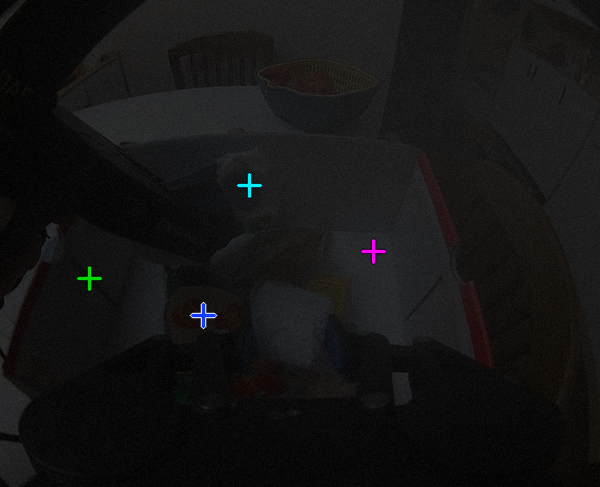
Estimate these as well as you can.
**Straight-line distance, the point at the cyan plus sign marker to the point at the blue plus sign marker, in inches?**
Roughly 3.6 inches.

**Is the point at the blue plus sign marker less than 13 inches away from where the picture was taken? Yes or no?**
Yes.

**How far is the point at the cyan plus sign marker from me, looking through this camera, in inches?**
Roughly 7.2 inches.

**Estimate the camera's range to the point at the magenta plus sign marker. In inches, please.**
Roughly 10.7 inches.

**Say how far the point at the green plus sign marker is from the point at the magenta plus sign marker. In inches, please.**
Roughly 10.5 inches.

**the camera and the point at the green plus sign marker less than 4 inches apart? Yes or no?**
No.

